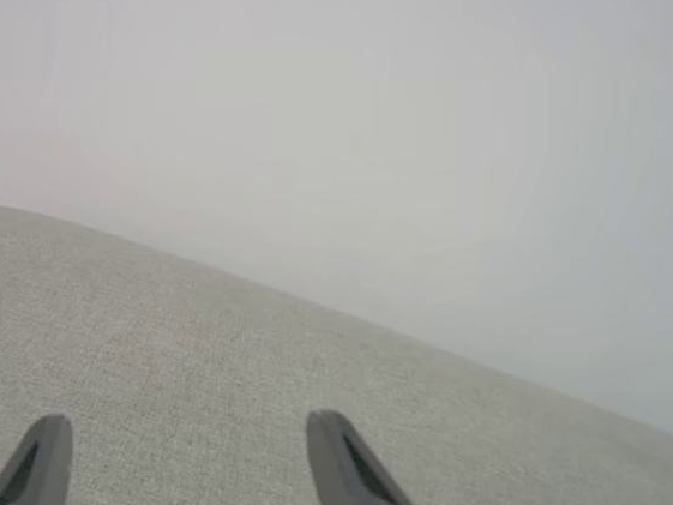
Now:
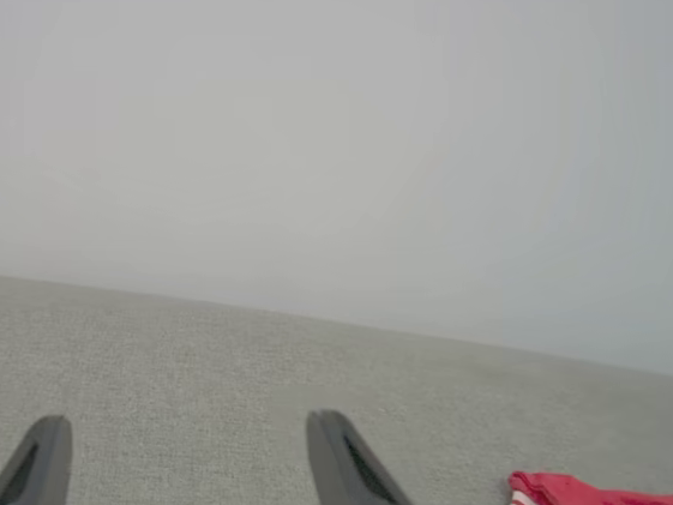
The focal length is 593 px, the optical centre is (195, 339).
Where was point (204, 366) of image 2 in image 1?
[331, 379]
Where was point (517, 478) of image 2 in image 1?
out of view
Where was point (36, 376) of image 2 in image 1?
[158, 353]
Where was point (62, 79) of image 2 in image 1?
[222, 46]
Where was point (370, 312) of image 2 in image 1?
[484, 350]
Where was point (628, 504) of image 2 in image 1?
out of view
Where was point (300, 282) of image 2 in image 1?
[418, 303]
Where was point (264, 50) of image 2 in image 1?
[443, 52]
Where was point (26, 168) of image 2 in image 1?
[164, 132]
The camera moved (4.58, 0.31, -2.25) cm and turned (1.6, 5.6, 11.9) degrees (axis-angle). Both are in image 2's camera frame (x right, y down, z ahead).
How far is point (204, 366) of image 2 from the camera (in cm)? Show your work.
Match in image 1: (331, 379)
Lens distortion: small
With the camera's turn undone = (331, 379) rotated by (-1.6, -5.6, -11.9) degrees = (279, 372)
Disparity in x = 279 - 204 = 75 px
Pixels from centre = 279 - 195 = 84 px
Depth = (focal length · move right - pixels from centre · move ahead) / disparity = (593 · 4.58 - 84 · (-2.25)) / 75 = (2715.94 - (-189)) / 75 = 2904.94 / 75 = 38.7 cm
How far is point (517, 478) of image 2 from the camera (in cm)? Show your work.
Match in image 1: out of view, so can't triangulate
Estimated depth ≈ 31.5 cm
